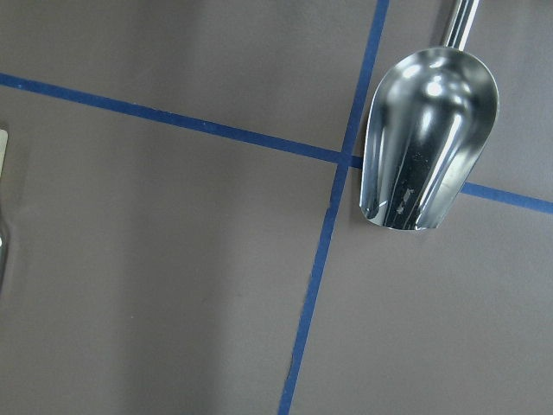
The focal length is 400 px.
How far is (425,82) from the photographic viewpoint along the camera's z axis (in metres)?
0.305

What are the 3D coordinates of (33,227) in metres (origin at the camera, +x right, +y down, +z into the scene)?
(-0.213, 0.019, 0.347)

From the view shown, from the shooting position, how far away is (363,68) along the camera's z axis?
0.340 meters

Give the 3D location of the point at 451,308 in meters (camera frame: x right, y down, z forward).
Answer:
(0.153, 0.090, 0.353)

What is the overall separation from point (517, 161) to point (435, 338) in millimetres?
170

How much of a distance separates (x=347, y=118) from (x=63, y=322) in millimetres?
306

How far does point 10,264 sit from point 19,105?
0.137 meters

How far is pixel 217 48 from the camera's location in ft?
1.111

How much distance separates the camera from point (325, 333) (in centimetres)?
35.4

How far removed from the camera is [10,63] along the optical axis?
33.9 centimetres

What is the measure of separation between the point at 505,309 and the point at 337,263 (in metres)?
0.155

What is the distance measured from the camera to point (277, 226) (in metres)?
0.348

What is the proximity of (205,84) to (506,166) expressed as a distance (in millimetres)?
269

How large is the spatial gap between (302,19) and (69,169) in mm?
237

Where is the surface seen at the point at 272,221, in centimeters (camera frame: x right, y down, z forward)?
(-0.4, 1.4, 34.8)

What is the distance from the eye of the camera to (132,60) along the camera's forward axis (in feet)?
1.113

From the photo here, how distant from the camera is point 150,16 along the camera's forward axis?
1.106 feet

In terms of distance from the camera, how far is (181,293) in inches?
13.83
